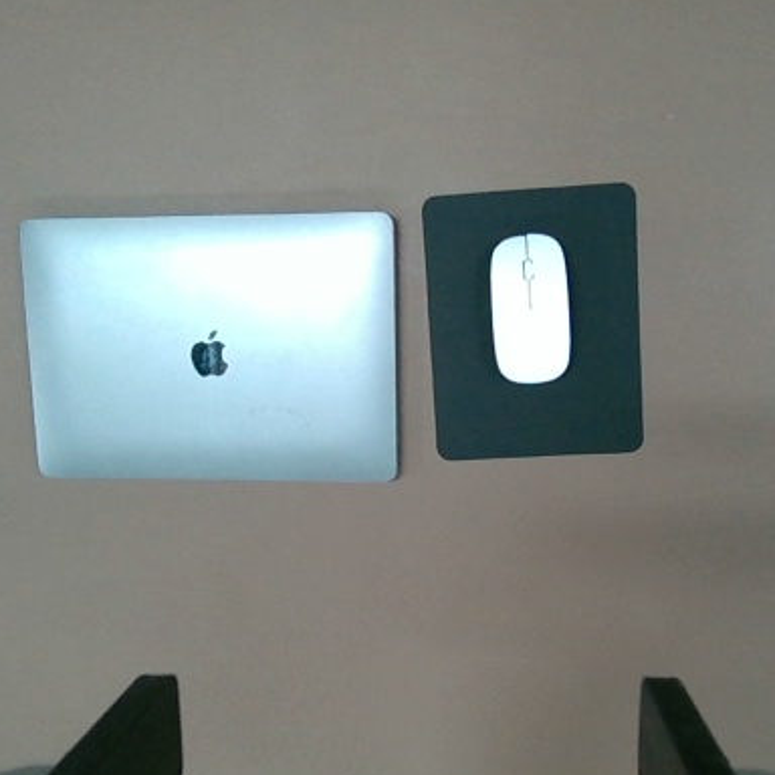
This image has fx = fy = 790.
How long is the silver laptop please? 303 mm
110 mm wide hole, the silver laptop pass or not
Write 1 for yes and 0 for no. 0
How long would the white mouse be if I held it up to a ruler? 112 mm
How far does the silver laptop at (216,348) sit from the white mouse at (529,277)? 255 mm
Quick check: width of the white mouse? 57 mm
